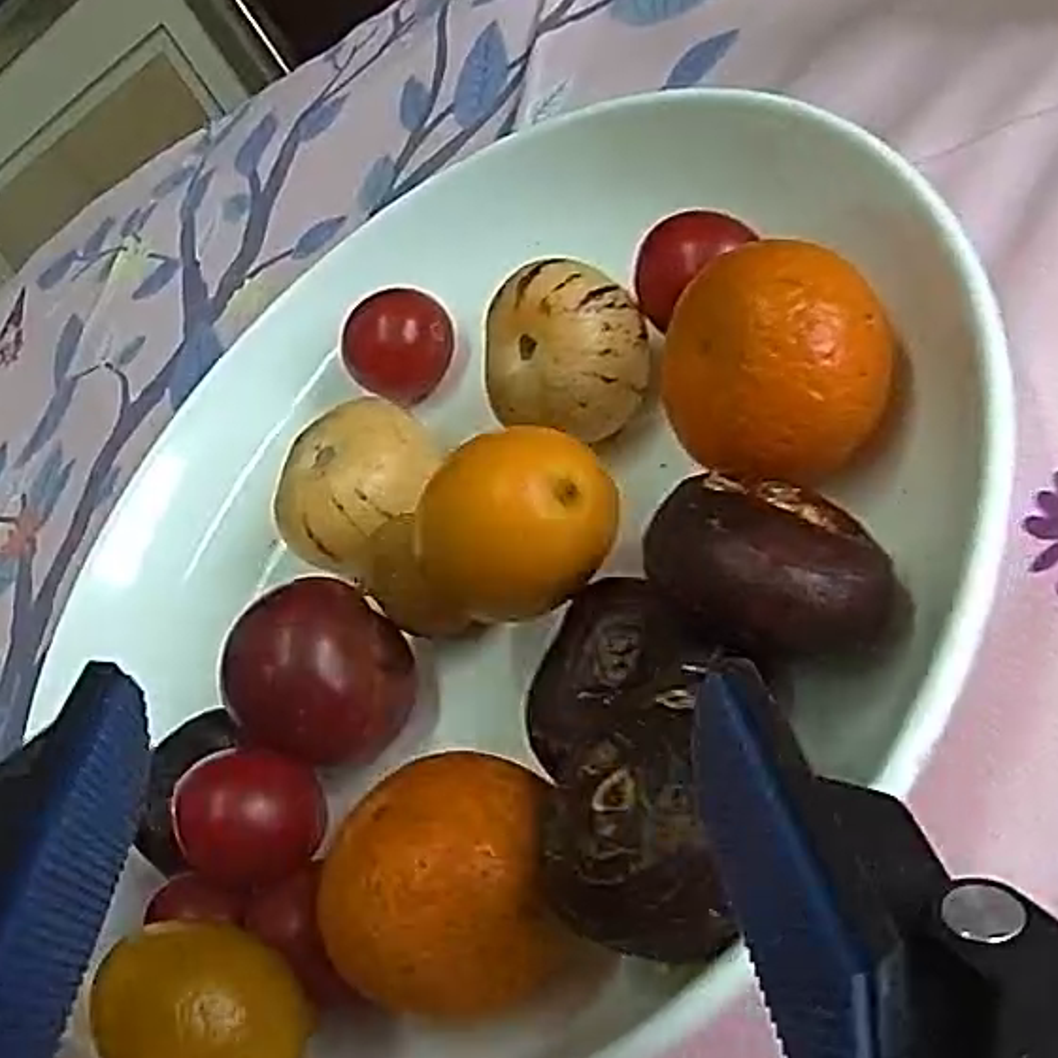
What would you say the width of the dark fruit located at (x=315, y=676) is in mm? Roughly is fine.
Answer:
40 mm.
